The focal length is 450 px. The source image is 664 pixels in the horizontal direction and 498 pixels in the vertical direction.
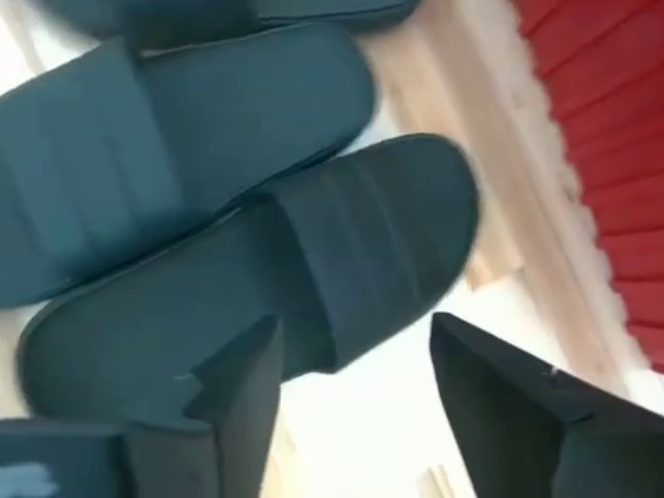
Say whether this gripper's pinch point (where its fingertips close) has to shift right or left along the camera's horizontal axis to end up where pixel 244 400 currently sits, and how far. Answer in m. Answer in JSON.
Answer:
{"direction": "left", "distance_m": 0.020}

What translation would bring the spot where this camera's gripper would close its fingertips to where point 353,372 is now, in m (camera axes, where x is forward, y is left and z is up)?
(0.156, -0.006, -0.054)

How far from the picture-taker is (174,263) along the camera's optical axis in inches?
8.68

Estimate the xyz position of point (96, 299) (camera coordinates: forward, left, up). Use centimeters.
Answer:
(21.1, 11.4, -2.4)

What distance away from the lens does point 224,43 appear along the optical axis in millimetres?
241

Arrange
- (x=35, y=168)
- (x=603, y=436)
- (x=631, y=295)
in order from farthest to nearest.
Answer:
1. (x=631, y=295)
2. (x=35, y=168)
3. (x=603, y=436)

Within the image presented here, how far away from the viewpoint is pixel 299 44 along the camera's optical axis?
24.9cm

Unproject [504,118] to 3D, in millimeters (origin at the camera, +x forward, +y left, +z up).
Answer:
(324, -122, 93)

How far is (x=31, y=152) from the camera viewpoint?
7.25 inches

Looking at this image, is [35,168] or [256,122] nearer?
[35,168]

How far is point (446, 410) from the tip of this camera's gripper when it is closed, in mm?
27

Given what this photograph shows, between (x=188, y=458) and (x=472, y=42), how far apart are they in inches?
13.20

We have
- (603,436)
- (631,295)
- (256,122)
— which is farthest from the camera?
(631,295)

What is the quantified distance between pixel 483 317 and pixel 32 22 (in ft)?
1.034

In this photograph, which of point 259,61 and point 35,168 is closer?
point 35,168

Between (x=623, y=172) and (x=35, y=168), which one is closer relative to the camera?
(x=35, y=168)

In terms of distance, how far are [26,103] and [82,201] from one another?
0.177 ft

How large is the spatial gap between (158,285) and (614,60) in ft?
0.946

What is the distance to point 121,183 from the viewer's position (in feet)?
0.607

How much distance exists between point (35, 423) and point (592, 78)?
339 millimetres

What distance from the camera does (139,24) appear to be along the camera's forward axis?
225 mm

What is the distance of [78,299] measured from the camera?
209 millimetres

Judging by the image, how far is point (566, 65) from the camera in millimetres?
305

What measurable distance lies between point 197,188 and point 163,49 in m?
0.082

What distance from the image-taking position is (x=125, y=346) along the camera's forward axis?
0.212m

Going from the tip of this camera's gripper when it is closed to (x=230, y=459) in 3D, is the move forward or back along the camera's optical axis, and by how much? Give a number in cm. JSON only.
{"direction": "back", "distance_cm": 4.7}

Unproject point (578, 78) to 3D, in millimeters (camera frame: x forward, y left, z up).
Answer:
(298, -161, 111)
